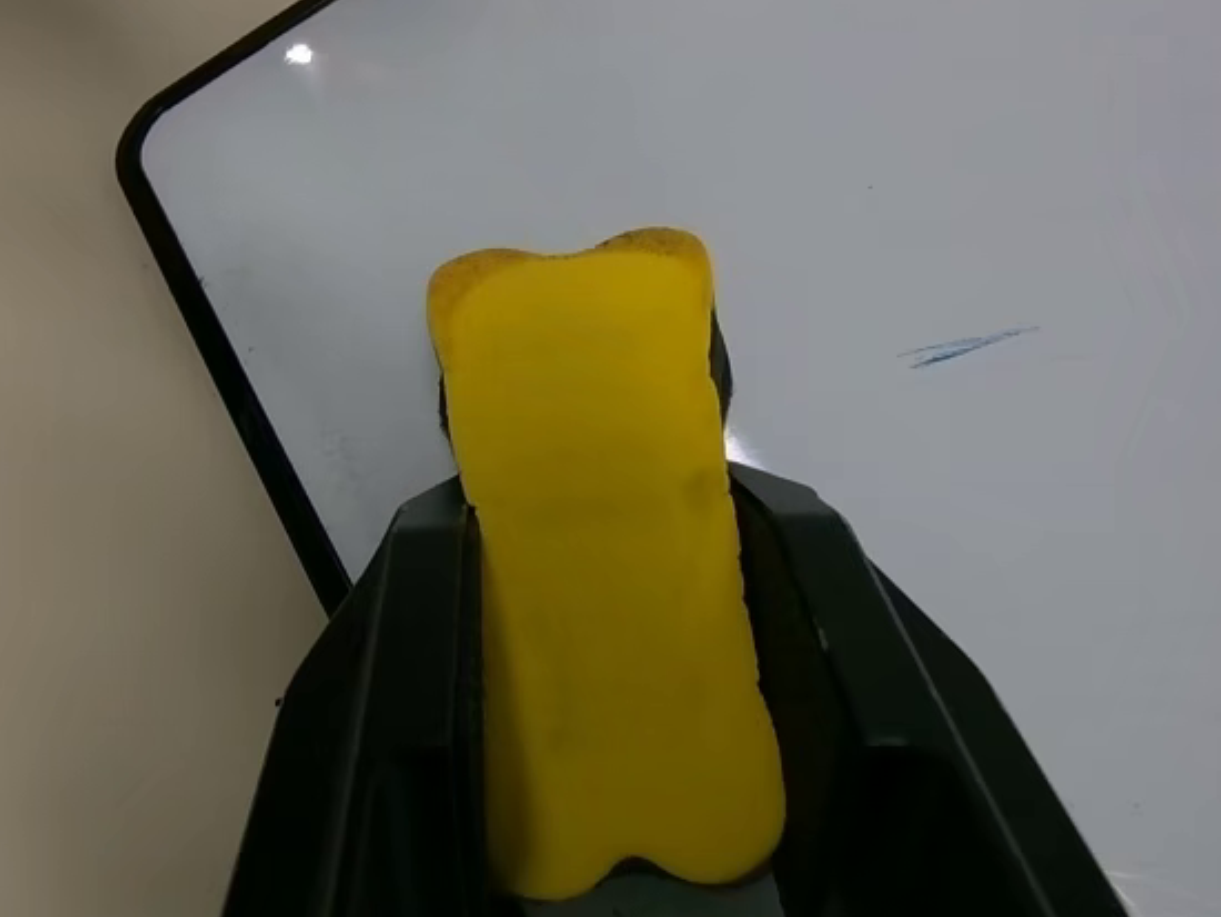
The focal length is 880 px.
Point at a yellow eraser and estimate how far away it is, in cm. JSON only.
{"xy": [629, 738], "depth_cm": 7.6}
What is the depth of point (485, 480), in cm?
8.6
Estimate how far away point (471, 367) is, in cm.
9.1
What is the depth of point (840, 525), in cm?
7.9
